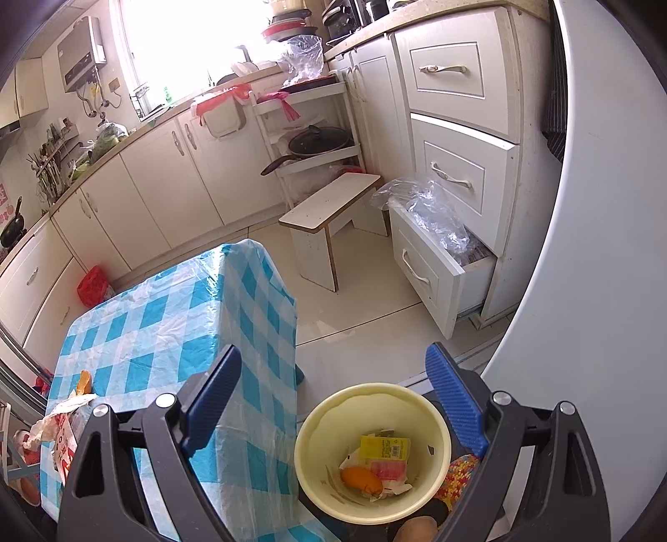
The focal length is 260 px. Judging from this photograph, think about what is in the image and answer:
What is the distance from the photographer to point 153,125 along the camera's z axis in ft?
2.712

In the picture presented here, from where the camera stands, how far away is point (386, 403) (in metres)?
0.389

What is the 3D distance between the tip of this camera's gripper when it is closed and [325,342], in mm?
626

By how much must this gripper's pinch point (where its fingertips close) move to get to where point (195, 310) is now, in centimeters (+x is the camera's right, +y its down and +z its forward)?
(-18.7, 0.5, 17.9)

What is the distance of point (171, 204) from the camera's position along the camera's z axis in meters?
1.121

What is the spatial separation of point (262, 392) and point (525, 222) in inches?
20.63

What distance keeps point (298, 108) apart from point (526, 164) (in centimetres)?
99.3

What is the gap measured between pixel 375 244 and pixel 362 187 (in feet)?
0.841

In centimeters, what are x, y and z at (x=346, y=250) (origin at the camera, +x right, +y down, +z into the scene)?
(5.3, -11.6, 101.7)

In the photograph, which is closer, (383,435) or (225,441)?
(225,441)

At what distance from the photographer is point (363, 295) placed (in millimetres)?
833

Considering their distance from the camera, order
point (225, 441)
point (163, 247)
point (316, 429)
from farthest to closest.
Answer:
point (163, 247), point (316, 429), point (225, 441)

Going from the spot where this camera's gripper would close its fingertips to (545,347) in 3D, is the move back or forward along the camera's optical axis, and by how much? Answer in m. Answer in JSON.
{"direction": "forward", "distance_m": 0.045}

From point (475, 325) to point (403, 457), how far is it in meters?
0.407

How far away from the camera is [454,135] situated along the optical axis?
393 mm

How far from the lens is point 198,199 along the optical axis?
3.777 feet

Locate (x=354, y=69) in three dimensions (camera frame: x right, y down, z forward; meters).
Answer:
(0.070, -0.694, 0.637)

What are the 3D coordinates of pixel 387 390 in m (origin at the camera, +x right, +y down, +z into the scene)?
(0.082, 0.166, 0.353)

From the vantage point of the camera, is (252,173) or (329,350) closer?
(329,350)

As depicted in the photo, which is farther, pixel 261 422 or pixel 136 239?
pixel 136 239

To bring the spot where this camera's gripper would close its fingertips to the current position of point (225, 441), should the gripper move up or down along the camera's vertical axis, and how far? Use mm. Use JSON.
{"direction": "down", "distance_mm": 114}

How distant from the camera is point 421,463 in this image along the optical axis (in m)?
0.385

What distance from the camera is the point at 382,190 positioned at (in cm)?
57.8

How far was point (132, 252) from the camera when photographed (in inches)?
47.32

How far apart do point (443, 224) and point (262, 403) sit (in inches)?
18.58

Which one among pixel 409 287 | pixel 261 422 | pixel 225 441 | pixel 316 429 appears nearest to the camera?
pixel 225 441

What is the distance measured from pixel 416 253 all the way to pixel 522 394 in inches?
16.39
